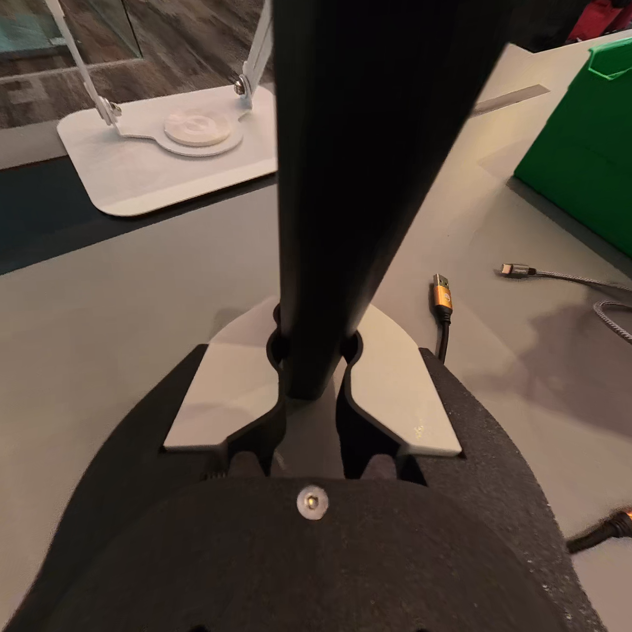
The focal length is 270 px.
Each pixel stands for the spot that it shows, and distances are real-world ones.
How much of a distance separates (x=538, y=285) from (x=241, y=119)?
33.6cm

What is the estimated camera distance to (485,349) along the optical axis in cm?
19.0

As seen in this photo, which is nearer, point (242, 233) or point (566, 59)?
point (242, 233)

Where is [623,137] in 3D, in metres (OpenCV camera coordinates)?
(0.251, -0.146, 0.217)

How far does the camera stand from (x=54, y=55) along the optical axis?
1.760 m

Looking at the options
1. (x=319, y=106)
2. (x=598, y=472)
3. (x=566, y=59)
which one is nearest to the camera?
(x=319, y=106)

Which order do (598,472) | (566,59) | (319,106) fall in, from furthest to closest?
(566,59) → (598,472) → (319,106)

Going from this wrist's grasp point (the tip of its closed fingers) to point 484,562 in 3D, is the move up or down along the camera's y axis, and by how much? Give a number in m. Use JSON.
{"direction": "down", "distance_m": 0.048}

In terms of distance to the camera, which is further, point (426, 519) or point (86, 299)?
point (86, 299)

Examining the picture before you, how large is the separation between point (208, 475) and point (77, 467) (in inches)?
4.97

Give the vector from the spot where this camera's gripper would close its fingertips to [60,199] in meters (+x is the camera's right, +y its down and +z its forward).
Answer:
(-0.205, -0.086, 0.071)

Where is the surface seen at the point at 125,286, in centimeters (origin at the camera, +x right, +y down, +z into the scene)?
(-13.1, -2.0, 18.3)

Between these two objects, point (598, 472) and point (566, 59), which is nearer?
point (598, 472)

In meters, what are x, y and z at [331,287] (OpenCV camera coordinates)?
(0.004, -0.007, 0.067)

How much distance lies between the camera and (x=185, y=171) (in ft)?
0.789

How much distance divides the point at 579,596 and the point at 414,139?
0.247ft

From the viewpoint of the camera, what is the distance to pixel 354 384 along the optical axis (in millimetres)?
78

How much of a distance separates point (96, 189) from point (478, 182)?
0.365 meters

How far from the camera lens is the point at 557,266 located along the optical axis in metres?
0.237

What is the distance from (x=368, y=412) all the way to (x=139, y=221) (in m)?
0.235

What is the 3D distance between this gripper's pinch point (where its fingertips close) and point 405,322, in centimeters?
8.4

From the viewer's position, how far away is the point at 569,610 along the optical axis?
0.041 metres

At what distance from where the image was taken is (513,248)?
0.799 feet

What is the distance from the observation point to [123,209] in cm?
21.1

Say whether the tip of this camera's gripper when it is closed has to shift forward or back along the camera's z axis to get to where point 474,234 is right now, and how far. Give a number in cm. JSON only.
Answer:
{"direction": "forward", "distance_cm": 10.2}

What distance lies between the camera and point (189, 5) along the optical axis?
242.2 cm

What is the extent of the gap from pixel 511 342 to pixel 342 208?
0.206 metres
